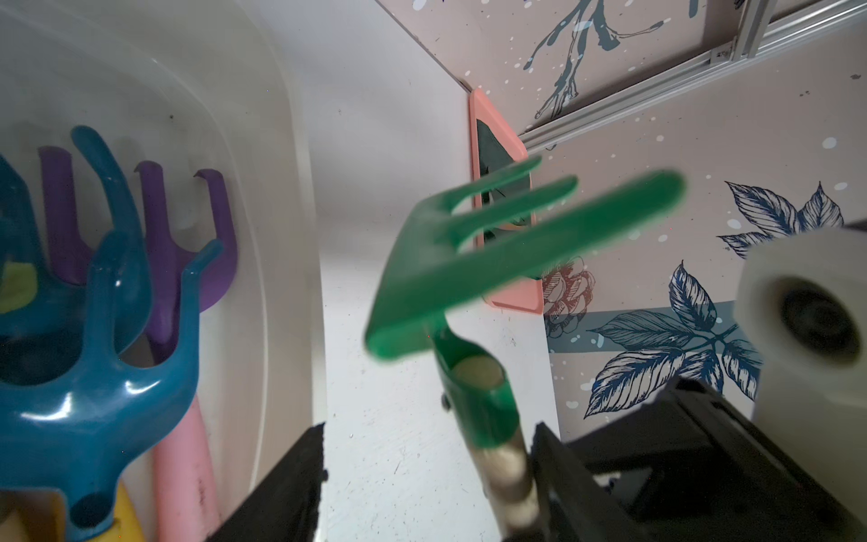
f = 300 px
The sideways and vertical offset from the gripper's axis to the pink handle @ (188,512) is 5 inches left and 3 inches down.
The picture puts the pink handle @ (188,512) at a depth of 6 inches.
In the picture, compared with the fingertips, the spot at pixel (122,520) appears lower.
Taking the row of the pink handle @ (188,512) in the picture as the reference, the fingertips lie above it.
